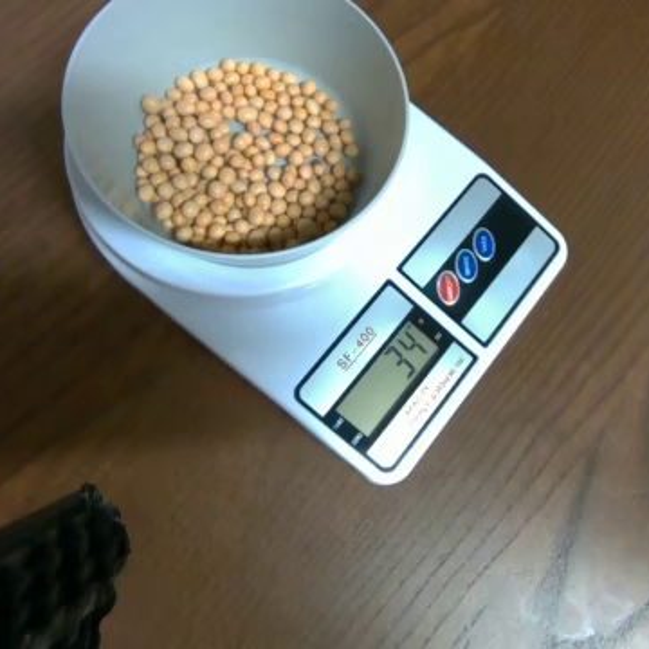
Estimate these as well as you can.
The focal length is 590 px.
Projected onto the approach axis, the distance from the fingertips to the display at pixel (408, 352) comes to 16.2 centimeters.
The approach depth from the fingertips to the white scale at pixel (363, 330) is about 16.3 centimeters.
Depth aside, aligning with the bowl at pixel (152, 38) needs a move of 10.0 centimeters to the left and 7.3 centimeters up.
With respect to the fingers, the white scale at pixel (363, 330) is located on the left.
The along-axis distance from the fingertips to the bowl at pixel (152, 38) works out to 18.3 centimeters.
